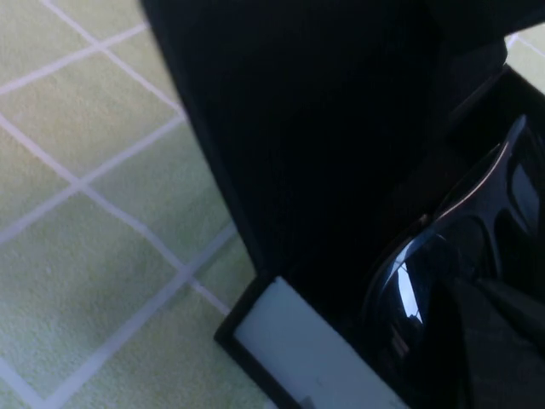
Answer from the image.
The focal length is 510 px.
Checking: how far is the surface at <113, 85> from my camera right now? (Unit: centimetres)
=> 17.2
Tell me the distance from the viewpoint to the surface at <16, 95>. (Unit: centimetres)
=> 15.5
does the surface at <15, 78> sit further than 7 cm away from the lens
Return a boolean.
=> True
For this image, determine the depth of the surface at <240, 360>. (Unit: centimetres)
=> 13.3
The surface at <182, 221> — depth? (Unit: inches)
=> 5.9
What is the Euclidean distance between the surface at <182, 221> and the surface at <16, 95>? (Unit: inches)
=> 2.5
